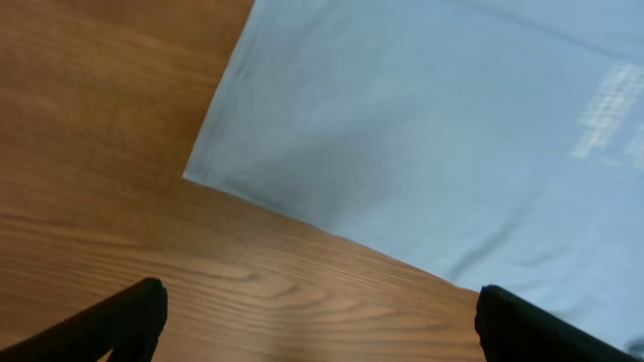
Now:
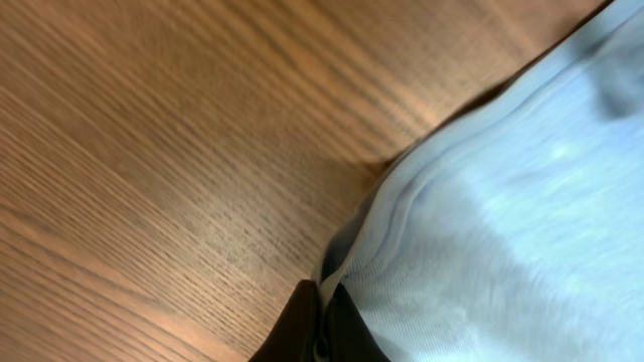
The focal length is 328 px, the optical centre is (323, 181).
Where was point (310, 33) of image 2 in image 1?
[157, 45]
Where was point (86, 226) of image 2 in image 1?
[89, 211]
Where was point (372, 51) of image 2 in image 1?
[192, 40]
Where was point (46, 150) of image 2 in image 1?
[51, 173]
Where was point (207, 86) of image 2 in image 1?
[119, 98]
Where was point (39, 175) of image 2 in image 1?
[53, 190]
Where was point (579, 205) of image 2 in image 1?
[344, 73]
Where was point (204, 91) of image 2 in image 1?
[118, 100]
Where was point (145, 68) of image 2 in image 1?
[83, 102]
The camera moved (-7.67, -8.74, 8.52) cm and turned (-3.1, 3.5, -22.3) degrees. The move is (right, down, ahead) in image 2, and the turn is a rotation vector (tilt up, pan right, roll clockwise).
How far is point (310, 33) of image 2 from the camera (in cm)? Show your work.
Same point in image 1: (157, 45)
Lens distortion: small
With the camera's turn undone = (157, 45) rotated by (3.1, -3.5, 22.3) degrees = (198, -41)
Parallax in x = 198 - 310 = -112 px
Pixels from centre = 198 - 323 = -125 px
Depth = (focal length * move right - pixels from centre * move ahead) / parallax = (328 * (-7.67) - (-125) * 8.52) / (-112) = (-2515.76 - (-1065)) / (-112) = -1450.76 / (-112) = 13.0 cm
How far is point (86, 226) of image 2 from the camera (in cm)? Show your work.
Same point in image 1: (89, 211)
Lens distortion: small
With the camera's turn undone = (89, 211) rotated by (3.1, -3.5, 22.3) degrees = (67, 95)
Parallax in y = 95 - 226 = -131 px
Pixels from centre = 95 - 181 = -86 px
Depth = (focal length * move down - pixels from centre * move ahead) / parallax = (328 * (-8.74) - (-86) * 8.52) / (-131) = (-2866.72 - (-732.72)) / (-131) = -2134 / (-131) = 16.3 cm
